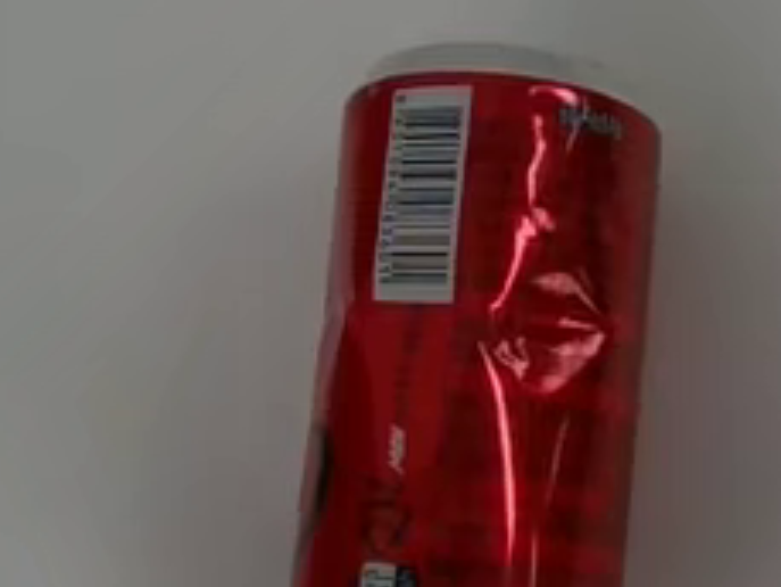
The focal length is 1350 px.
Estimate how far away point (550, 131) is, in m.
0.196
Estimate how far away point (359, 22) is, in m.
0.261
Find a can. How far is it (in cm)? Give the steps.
Location: (472, 411)
Endpoints: (315, 386), (637, 421)
Apparent span = sqrt((637 - 315)**2 + (421 - 386)**2) = 324 px
Actual span ~ 4.9 cm
Depth = focal length * actual span / apparent span = 1350 * 4.9 / 324 = 20.4 cm
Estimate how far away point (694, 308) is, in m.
0.237
